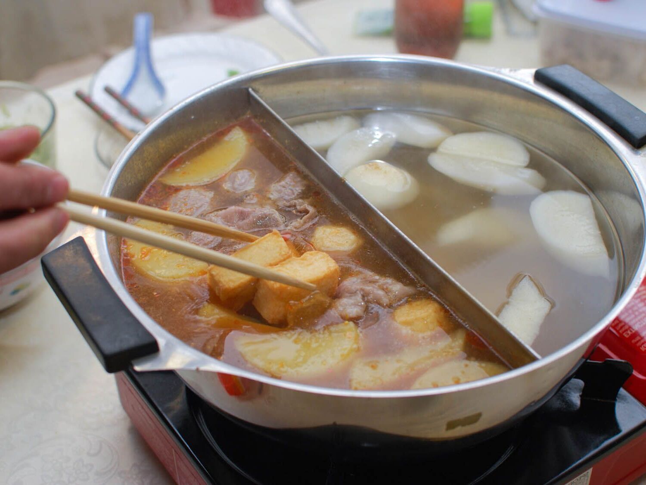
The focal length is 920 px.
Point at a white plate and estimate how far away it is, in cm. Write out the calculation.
Position in the image: (180, 67)
Edge pixels: (90, 92), (271, 50)
Size in the image = √((271 - 90)² + (92 - 50)²) = 186 px
Physical size ≈ 17.5 cm
Distance from the camera = focal length × physical size / size in the image = 920 × 17.5 / 186 = 86.6 cm
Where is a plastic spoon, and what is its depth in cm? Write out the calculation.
Position in the image: (143, 70)
Edge pixels: (142, 12), (146, 114)
Size in the image = √((146 - 142)² + (114 - 12)²) = 102 px
Physical size ≈ 9.1 cm
Distance from the camera = focal length × physical size / size in the image = 920 × 9.1 / 102 = 82.1 cm
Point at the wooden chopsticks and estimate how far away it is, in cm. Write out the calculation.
Position in the image: (183, 247)
Edge pixels: (59, 206), (315, 289)
Size in the image = √((315 - 59)² + (289 - 206)²) = 269 px
Physical size ≈ 12.7 cm
Distance from the camera = focal length × physical size / size in the image = 920 × 12.7 / 269 = 43.4 cm
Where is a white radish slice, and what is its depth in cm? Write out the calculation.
Position in the image: (489, 174)
Edge pixels: (428, 161), (543, 186)
Size in the image = √((543 - 428)² + (186 - 161)²) = 118 px
Physical size ≈ 7.8 cm
Distance from the camera = focal length × physical size / size in the image = 920 × 7.8 / 118 = 60.8 cm
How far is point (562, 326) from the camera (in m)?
0.51
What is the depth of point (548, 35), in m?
0.84
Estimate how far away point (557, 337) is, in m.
0.51
